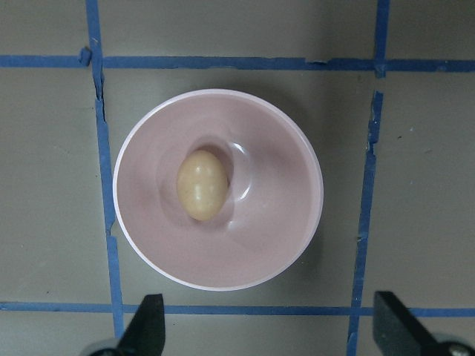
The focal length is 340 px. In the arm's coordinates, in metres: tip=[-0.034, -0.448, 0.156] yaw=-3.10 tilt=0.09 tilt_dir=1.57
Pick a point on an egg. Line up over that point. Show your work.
Egg: at (202, 179)
Going straight down, the gripper lands at: (255, 210)
Offset right in the image ≈ -0.043 m
Offset up in the image ≈ 0.034 m
Image right, in the arm's axes = (cos(yaw), sin(yaw)) = (cos(-3.10), sin(-3.10)) = (-0.999, -0.042)
Image up, in the arm's axes = (-sin(yaw), cos(yaw)) = (0.042, -0.999)
Move = offset right · image right + offset up · image up = -0.043 · (-0.999, -0.042) + 0.034 · (0.042, -0.999) = (0.044, -0.032) m
Target = tip + move = (-0.034, -0.448) + (0.044, -0.032) = (0.010, -0.480) m
Length of the move = √(0.044² + (-0.032)²) = 0.054 m
Lined up before moving (within 0.02 m)? 0.054 ≥ 0.02, so no
